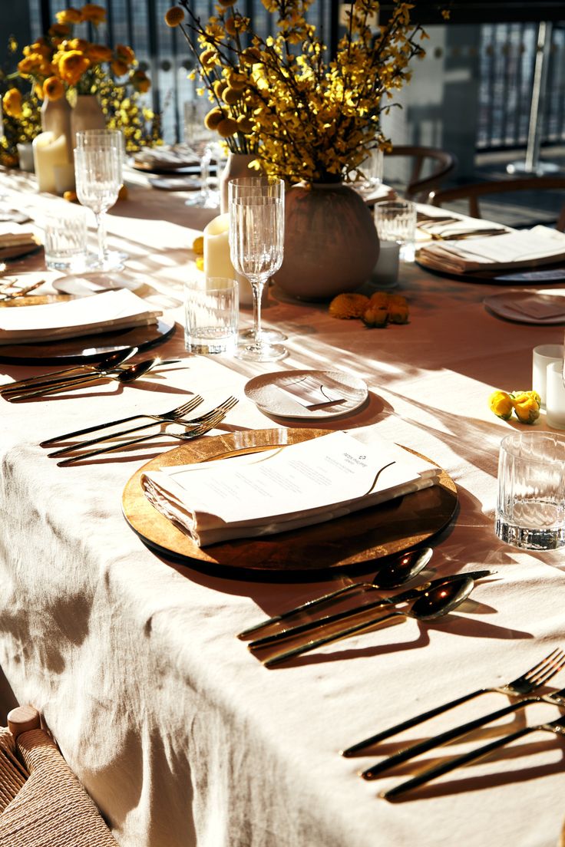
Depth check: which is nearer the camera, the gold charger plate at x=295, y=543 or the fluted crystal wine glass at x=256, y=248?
The gold charger plate is closest.
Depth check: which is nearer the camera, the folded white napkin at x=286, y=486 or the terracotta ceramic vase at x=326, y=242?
The folded white napkin is closest.
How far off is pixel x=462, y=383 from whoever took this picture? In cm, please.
172.5 cm, roughly.
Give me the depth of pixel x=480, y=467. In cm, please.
About 149.2 cm.
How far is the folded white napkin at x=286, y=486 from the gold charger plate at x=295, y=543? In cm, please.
The distance is about 7.0 cm.
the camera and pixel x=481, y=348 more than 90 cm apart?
yes
